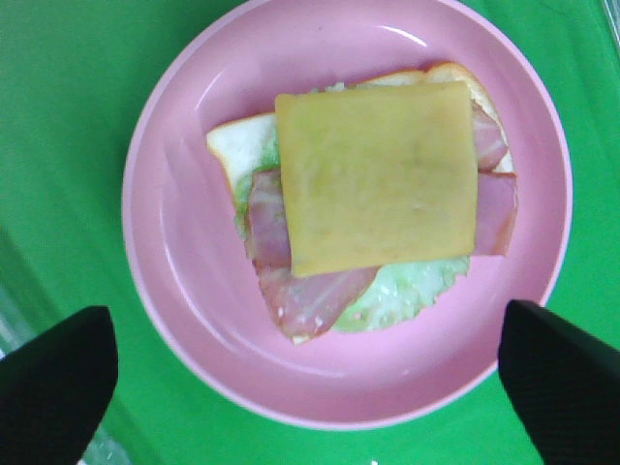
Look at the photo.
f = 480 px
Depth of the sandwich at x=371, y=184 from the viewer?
Its depth is about 215 millimeters.
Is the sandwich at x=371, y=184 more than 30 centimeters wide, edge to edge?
nope
